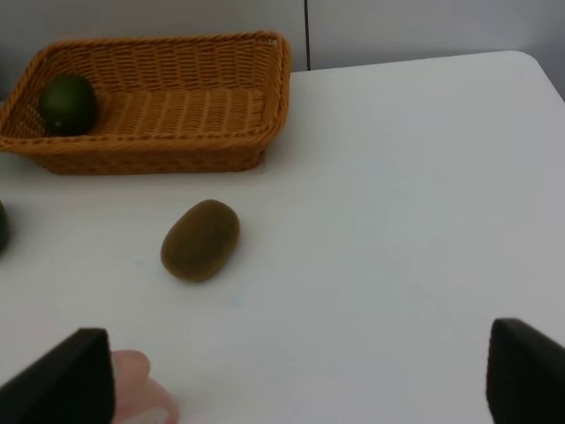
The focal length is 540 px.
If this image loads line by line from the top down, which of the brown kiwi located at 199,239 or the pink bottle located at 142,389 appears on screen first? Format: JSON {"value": "the brown kiwi"}
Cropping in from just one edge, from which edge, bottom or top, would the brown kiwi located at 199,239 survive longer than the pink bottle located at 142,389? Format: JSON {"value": "bottom"}
